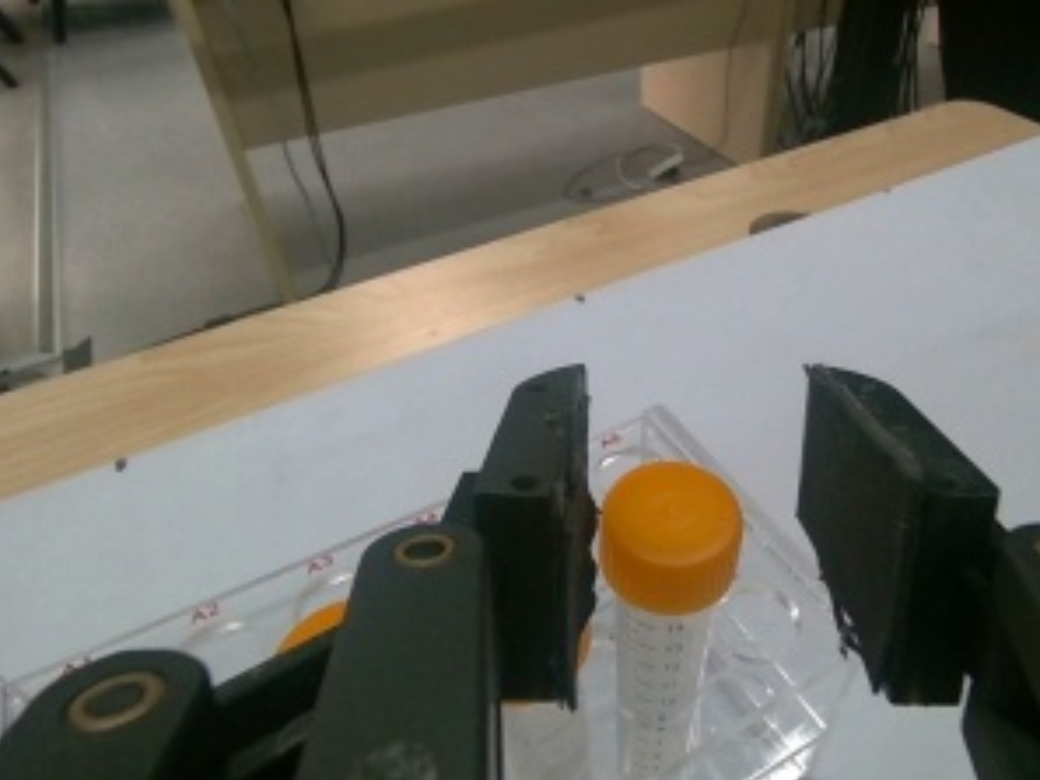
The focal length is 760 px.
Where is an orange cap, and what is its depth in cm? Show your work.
Location: (674, 515)
Endpoints: (670, 463), (670, 613)
Apparent size = 613 - 463 = 150 px
Real size ≈ 1.9 cm
Depth = focal length × real size / apparent size = 760 × 1.9 / 150 = 9.6 cm
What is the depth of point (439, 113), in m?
2.233
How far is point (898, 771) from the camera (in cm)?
20.0
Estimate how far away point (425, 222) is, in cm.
177.1
